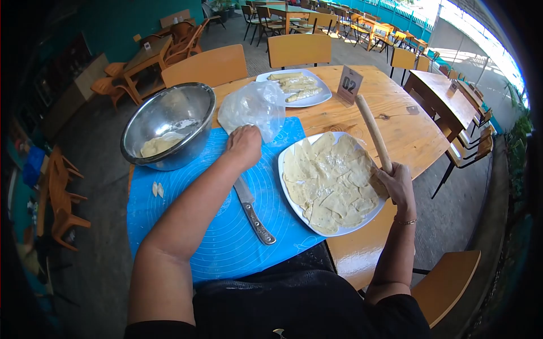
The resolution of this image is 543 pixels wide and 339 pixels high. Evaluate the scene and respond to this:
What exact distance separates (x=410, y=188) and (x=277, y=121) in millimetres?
353

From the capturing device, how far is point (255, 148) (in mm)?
351

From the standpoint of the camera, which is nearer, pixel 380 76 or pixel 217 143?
pixel 217 143

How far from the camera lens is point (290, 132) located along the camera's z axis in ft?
1.46

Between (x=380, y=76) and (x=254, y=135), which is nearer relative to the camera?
(x=254, y=135)

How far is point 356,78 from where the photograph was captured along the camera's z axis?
429 millimetres

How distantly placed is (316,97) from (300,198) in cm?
35.2

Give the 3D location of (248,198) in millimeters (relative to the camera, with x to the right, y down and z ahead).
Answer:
(-50, 51, 350)

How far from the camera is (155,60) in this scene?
1.48m

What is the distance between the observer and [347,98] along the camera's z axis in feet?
1.67

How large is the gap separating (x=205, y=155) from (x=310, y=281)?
1.194 ft

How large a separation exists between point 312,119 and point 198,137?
30.8 cm

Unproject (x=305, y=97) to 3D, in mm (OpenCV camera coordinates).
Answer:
(105, -239, 507)

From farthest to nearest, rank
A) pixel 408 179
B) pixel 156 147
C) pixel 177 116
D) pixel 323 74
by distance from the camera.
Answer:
pixel 323 74 → pixel 177 116 → pixel 156 147 → pixel 408 179

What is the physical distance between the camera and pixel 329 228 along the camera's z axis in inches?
12.01

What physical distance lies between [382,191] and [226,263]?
362mm

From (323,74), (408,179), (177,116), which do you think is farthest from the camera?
(323,74)

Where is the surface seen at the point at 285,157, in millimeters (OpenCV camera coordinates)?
(29, -34, 377)

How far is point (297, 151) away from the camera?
39.4 centimetres

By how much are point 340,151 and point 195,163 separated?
35.5 centimetres

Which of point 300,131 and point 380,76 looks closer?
point 300,131

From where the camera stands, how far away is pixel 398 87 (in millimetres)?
615

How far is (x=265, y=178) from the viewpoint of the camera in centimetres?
38.0
